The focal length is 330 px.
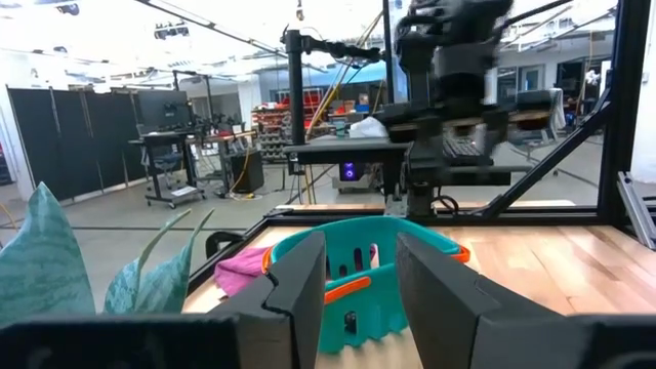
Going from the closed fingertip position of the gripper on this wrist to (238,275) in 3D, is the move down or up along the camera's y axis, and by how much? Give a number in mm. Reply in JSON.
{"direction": "down", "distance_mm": 120}

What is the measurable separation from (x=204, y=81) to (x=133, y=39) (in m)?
1.112

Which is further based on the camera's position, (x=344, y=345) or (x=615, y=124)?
(x=615, y=124)

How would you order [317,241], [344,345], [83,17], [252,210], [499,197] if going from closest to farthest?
[317,241] < [344,345] < [499,197] < [252,210] < [83,17]

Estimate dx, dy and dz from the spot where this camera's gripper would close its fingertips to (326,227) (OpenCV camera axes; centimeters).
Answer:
(-1.6, 3.8, 36.9)

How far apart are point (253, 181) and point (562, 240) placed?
3807mm

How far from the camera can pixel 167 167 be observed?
4108 millimetres

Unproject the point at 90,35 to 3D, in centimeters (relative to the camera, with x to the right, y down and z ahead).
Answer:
(-330.3, -209.5, 451.3)

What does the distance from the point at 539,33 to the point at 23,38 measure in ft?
21.908

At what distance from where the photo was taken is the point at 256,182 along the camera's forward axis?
418.3cm

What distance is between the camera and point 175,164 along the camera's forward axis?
4.205 meters

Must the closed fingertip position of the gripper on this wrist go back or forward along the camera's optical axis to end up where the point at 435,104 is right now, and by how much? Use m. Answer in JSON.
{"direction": "forward", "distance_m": 0.277}

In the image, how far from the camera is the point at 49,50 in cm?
431.9

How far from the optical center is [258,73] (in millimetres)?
5034

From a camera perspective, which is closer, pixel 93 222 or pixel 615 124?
pixel 615 124

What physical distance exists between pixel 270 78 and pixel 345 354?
511.4 cm

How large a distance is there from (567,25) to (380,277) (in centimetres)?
557.4

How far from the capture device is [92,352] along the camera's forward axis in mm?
37

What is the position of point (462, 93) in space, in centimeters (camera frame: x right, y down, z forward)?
(14.7, -10.5, 36.9)

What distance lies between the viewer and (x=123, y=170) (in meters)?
4.665

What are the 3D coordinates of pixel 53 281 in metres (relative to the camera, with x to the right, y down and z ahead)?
(-0.164, 0.055, 0.194)

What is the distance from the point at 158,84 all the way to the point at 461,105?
5.532 m

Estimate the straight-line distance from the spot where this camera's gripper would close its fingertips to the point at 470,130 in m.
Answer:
0.321

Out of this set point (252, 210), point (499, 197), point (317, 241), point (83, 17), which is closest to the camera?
point (317, 241)

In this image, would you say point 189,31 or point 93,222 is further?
point 189,31

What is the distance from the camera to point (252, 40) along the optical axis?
4814 millimetres

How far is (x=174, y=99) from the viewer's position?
4.249 meters
